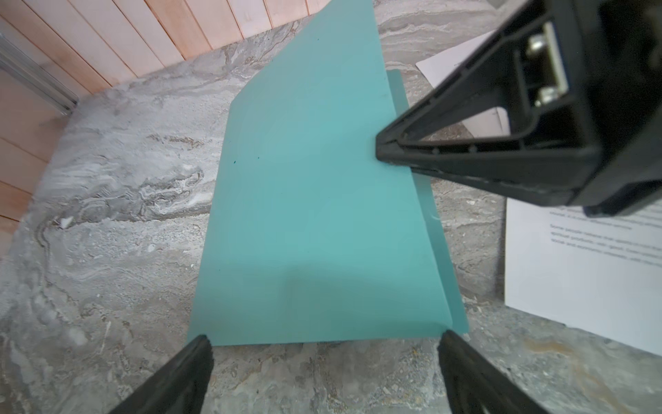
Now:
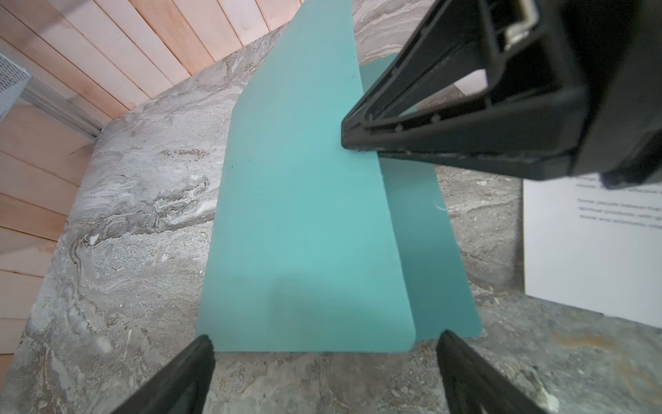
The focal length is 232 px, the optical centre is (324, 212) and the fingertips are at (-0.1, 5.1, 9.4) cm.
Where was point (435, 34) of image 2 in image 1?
[474, 77]
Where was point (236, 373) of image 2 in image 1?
[228, 369]
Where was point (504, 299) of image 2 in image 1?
[485, 308]
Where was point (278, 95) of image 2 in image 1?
[289, 97]
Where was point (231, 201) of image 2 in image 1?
[230, 193]
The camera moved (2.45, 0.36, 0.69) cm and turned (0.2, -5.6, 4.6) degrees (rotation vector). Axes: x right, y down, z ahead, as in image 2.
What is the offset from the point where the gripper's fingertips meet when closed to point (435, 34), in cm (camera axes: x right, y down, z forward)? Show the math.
Same point in image 1: (474, 77)
Lens distortion: small
Corrected for the turn = (474, 77) rotated by (-0.2, 5.6, -4.6) degrees = (496, 55)
Parallax in x = 496 - 435 = 61 px
Pixels from centre = 496 - 324 = 172 px
Depth = (focal length * move right - pixels from centre * move ahead) / parallax = (232 * 2.45 - 172 * 0.69) / 61 = (568.4 - 118.68) / 61 = 449.72 / 61 = 7.4 cm
Right of the camera ~ 3.6 cm
Down from the camera ~ -5.3 cm
From the fingertips = (right, down, depth) - fingertips = (3.6, -5.3, 7.4) - (-0.1, 5.1, 9.4) = (3.7, -10.4, -2.0) cm
Between the fingers? no
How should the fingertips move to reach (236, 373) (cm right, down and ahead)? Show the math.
Same point in image 1: (228, 369)
Lens distortion: small
Corrected for the turn = (228, 369) rotated by (-0.2, 5.6, -4.6) degrees = (266, 371)
Parallax in x = 266 - 236 = 30 px
Pixels from centre = 266 - 324 = -58 px
Depth = (focal length * move right - pixels from centre * move ahead) / parallax = (232 * 2.45 - (-58) * 0.69) / 30 = (568.4 - (-40.02)) / 30 = 608.42 / 30 = 20.3 cm
Right of the camera ~ -7.7 cm
Down from the camera ~ 13.2 cm
From the fingertips = (right, down, depth) - fingertips = (-7.7, 13.2, 20.3) - (-0.1, 5.1, 9.4) = (-7.6, 8.1, 10.9) cm
Between the fingers? no
